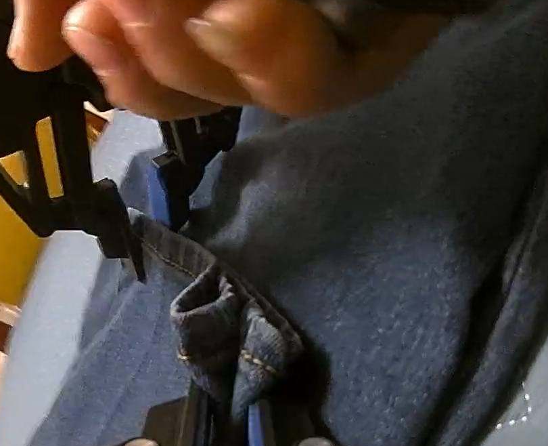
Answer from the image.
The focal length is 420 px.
(1) Checking: how far is the point at (352, 398) from my camera right now?
Solution: about 3.7 inches
(2) is the point at (348, 381) closer than 2 inches to the camera
Solution: no
(3) Between the point at (530, 362) and the point at (522, 15), which is nearer the lens?
Solution: the point at (530, 362)
(4) Where along the depth axis is the point at (523, 198), counting from the camera?
Solution: about 3.5 inches
(5) Quick one: the point at (515, 363) nearer the lens than the point at (197, 195)?
Solution: yes
(6) Tell me how far it is between the point at (530, 362) and the point at (197, 195).
Solution: about 6.7 inches
